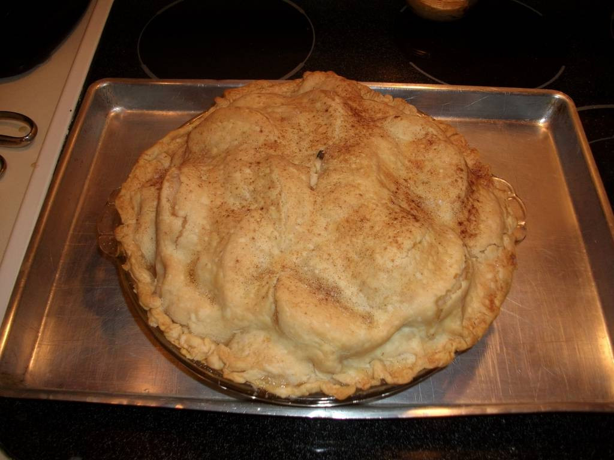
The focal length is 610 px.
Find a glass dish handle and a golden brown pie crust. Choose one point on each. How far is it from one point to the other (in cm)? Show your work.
Glass dish handle: at (514, 207), depth ~ 49.4 cm
Golden brown pie crust: at (315, 238), depth ~ 41.0 cm
Difference across the image ~ 16.3 cm
Depth difference = 49.4 - 41.0 = 8.4 cm
Straight-line distance = sqrt(difference across the image**2 + depth difference**2) = sqrt(16.3**2 + 8.4**2) = 18.3 cm
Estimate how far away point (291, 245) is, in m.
0.41
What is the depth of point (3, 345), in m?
0.46
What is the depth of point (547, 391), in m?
0.46
